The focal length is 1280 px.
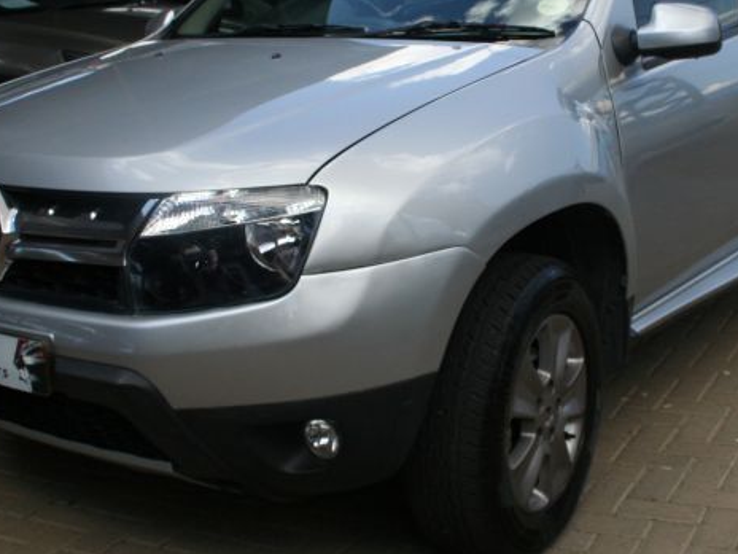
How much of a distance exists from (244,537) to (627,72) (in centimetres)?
166

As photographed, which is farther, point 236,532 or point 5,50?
point 5,50

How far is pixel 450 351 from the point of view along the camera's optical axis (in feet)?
9.67

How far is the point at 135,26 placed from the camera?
819cm

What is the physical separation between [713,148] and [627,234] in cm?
64

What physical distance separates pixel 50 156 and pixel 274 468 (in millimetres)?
890

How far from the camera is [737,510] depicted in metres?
3.53

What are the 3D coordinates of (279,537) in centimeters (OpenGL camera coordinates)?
(-24, -70, -350)

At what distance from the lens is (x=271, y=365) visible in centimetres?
275

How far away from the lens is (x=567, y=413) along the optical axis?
332cm

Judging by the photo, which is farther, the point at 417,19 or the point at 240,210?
the point at 417,19

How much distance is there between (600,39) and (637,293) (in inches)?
29.3

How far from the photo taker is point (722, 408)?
14.1ft

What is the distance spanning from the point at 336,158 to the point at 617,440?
65.8 inches

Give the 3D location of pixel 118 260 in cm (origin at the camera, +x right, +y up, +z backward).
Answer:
(-55, 4, -284)

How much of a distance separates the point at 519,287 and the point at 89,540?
1.38 metres

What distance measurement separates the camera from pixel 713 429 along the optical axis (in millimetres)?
4116

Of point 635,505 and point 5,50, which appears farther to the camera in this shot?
point 5,50

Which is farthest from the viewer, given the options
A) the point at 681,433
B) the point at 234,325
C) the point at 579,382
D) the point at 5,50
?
the point at 5,50

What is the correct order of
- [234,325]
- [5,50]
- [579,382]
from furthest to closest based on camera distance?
[5,50] → [579,382] → [234,325]

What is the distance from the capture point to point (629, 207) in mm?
3526

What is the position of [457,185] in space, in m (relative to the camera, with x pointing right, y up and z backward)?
(0.20, 0.21, -2.92)

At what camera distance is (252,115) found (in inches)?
121
